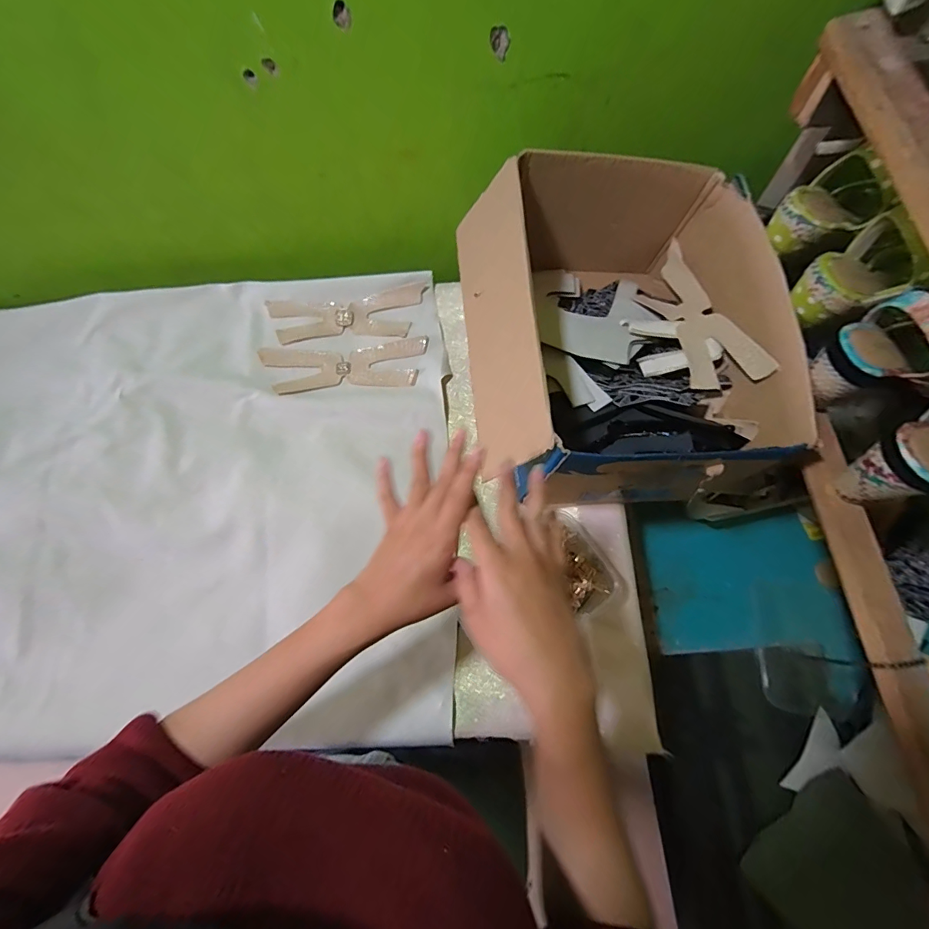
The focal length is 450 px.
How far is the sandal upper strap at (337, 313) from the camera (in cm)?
66.1
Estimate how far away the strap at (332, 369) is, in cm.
63.8
